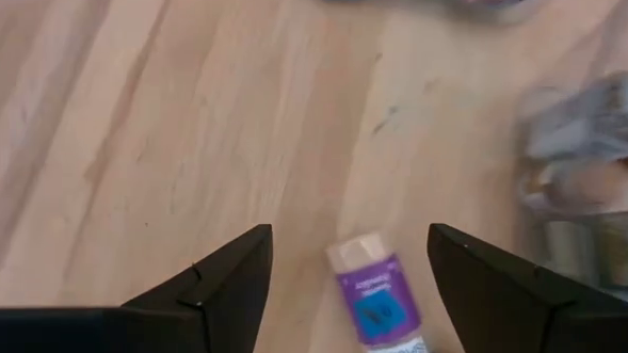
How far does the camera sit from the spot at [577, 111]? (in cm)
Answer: The spot at [577, 111] sits about 22.9 centimeters away.
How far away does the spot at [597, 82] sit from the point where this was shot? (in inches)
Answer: About 8.8 inches.
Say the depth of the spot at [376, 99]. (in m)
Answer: Roughly 0.292 meters from the viewpoint.
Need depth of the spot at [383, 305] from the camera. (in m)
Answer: Depth: 0.215 meters.
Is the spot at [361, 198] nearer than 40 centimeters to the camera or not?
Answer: Yes.
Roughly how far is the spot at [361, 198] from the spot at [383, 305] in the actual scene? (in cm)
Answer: Best guess: 8.6 centimeters.
